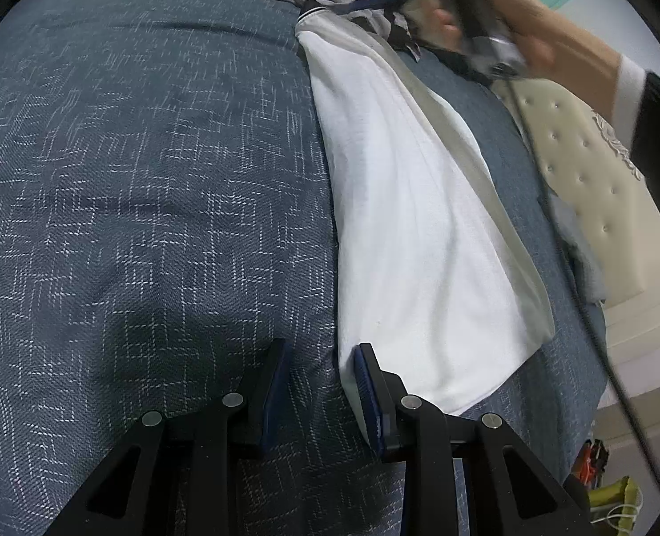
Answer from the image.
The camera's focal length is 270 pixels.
Input: Range to the point at 458,96? Answer in inches.
Output: about 21.9 in
Input: Of the point at 273,43 and the point at 132,168, which lies nearer to the camera?
Output: the point at 132,168
Input: I need to know which of the point at 200,189 and the point at 120,227 is farther from the camera.
Output: the point at 200,189
Input: How far does the point at 419,310 lie from the point of view of this shot? Answer in inches.
Output: about 6.0 in
Input: Need depth of the point at 473,99 from the camera. Answer in inches.
Output: about 26.2 in
